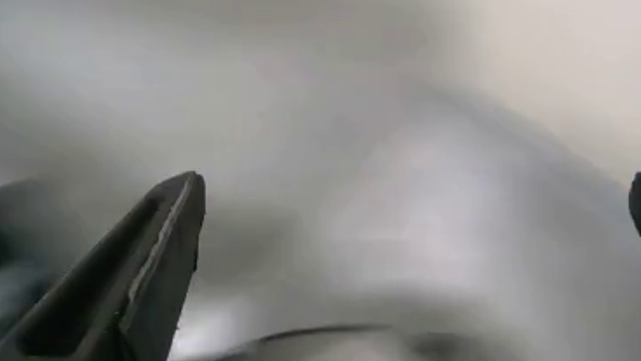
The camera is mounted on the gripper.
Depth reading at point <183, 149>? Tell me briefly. It's roughly 736 mm from the lens.
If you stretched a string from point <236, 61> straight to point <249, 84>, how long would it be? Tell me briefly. I get 39 mm.
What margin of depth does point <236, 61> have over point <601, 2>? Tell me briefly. That's about 204 mm.
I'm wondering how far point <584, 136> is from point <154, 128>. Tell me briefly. Just about 511 mm.
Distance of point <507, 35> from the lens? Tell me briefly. Roughly 644 mm.
